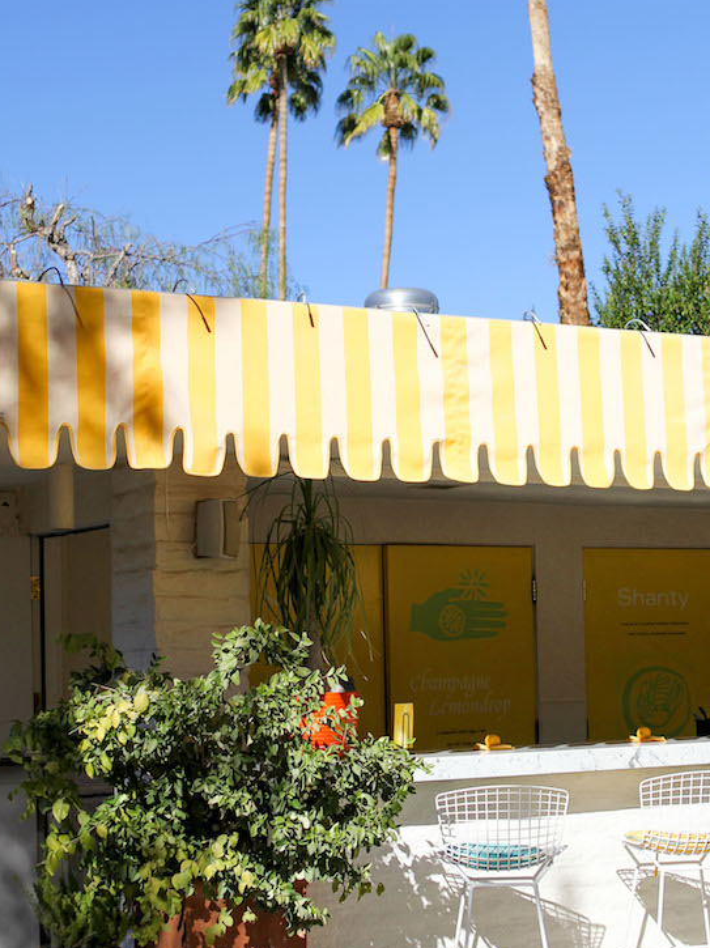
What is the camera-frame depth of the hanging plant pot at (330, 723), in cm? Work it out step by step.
Edges: (329, 691), (329, 747)
True size across the line of sight ≈ 22.7 cm
Size in the image = 747 − 691 = 56 px
Focal length ≈ 1550 px
Distance from the camera = focal length × true size ÷ size in the image = 1550 × 22.7 ÷ 56 = 628.3 cm
